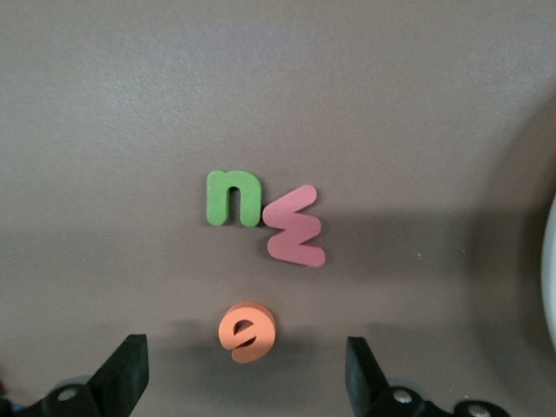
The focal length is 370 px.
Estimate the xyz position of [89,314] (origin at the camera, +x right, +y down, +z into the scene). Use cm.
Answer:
(-9.1, 5.1, 17.4)

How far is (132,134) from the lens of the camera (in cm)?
16.3

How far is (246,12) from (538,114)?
0.132m

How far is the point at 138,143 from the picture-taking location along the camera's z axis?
16.4 centimetres

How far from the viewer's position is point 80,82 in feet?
0.531

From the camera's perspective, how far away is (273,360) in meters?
0.174

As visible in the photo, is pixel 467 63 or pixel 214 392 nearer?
pixel 467 63

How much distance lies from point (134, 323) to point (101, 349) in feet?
0.072

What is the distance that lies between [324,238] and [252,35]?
94mm

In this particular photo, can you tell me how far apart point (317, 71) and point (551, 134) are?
0.104 m

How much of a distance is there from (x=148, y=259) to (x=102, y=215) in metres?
0.029

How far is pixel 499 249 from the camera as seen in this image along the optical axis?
16.3 centimetres

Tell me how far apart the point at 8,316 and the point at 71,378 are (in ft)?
0.143

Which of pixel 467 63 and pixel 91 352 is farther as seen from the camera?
pixel 91 352

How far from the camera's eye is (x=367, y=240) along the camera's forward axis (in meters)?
0.166

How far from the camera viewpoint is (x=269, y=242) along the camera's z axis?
16.1 cm

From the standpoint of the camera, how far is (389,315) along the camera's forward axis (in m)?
0.169

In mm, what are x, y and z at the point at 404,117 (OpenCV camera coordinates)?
(55, -39, 159)

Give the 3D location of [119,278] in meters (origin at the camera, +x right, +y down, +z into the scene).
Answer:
(-0.075, 0.033, 0.171)

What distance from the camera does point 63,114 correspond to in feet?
0.536
